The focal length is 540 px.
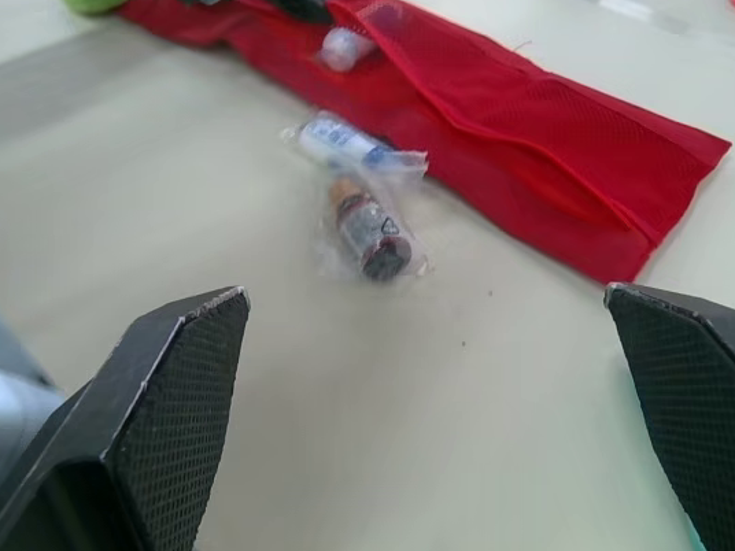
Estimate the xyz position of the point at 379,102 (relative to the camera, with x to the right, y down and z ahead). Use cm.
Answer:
(0.8, -11.8, 36.7)

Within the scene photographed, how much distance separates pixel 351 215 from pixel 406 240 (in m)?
0.032

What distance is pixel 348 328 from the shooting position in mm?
256

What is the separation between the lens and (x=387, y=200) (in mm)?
306

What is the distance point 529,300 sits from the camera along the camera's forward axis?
27.4cm

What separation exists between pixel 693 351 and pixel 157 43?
441 millimetres

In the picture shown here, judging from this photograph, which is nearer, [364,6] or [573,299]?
[573,299]

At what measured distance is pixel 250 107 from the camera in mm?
367

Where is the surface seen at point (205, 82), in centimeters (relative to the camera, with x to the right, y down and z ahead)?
(-11.5, -13.7, 38.2)

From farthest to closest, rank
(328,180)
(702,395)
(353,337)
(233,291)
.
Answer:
(328,180), (353,337), (233,291), (702,395)

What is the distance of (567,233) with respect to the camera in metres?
0.296

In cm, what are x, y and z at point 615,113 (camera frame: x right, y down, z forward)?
(17.0, -11.2, 36.5)

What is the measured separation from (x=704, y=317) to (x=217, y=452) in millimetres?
74

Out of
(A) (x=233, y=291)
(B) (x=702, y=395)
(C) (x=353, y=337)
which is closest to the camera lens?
(B) (x=702, y=395)

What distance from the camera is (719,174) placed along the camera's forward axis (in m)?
0.351

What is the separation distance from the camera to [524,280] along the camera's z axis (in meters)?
0.283

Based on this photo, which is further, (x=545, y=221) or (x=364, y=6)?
(x=364, y=6)

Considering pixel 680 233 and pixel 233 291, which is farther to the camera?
pixel 680 233

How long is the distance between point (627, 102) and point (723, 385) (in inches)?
15.00

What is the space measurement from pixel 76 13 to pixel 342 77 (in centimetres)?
23.6

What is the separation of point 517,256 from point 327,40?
214mm

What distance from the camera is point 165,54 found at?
404 mm

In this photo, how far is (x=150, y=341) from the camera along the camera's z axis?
0.072m
